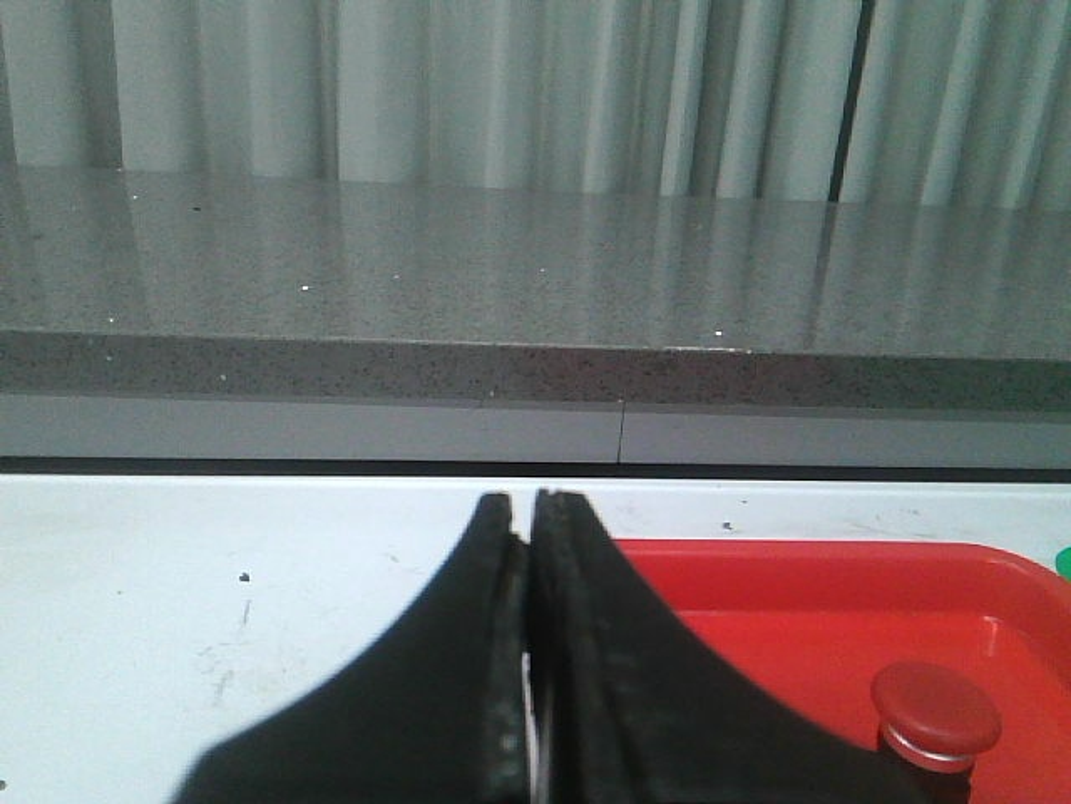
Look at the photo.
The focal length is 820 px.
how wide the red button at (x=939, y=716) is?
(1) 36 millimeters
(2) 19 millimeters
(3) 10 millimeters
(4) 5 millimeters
1
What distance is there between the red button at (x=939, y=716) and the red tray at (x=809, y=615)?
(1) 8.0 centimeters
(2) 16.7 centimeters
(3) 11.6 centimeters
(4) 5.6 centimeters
2
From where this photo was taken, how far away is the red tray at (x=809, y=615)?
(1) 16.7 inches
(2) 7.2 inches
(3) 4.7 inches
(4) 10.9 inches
1
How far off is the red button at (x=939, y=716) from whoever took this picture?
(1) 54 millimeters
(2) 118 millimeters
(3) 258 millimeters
3
